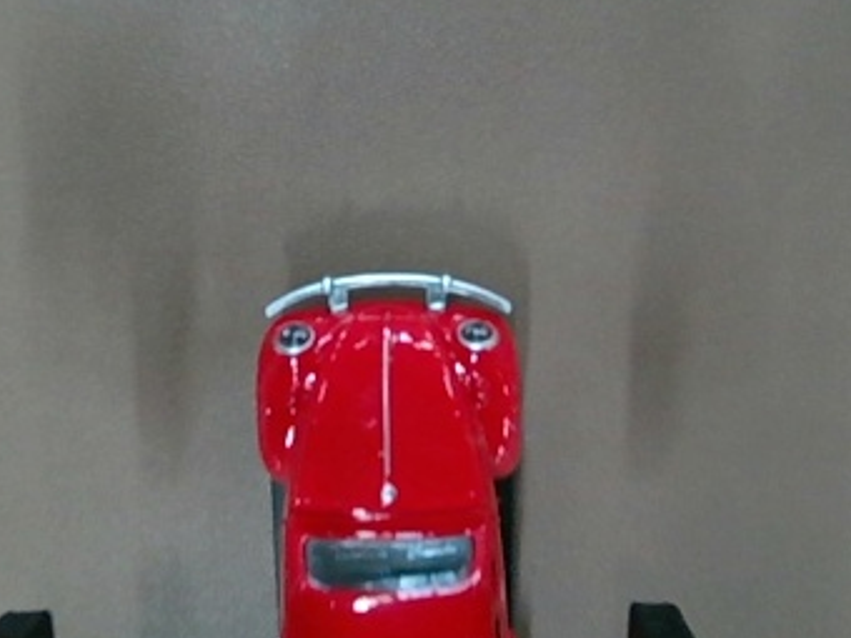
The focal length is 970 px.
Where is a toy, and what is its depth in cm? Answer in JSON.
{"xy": [386, 551], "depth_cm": 15.3}
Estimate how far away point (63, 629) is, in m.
0.189
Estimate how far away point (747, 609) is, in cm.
18.9
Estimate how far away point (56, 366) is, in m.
0.182
